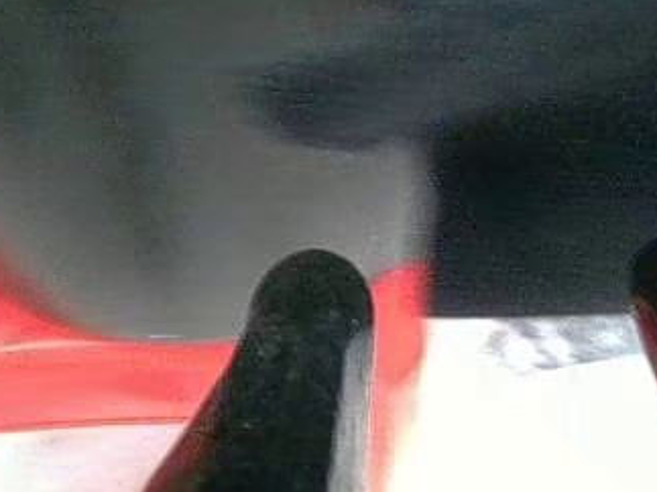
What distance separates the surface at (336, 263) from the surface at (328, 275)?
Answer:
It's about 0.6 centimeters.
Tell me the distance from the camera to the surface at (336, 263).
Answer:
It's roughly 9.6 centimeters from the lens.
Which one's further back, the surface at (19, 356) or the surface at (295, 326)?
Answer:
The surface at (19, 356) is further away.
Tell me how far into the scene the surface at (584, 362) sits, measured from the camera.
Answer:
Around 76.4 centimeters.
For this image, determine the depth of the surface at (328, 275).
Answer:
I'd say 9.0 centimeters.
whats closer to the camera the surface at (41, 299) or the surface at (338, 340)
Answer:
Pretty sure it's the surface at (338, 340).
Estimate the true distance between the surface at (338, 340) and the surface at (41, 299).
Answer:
~23.7 centimeters
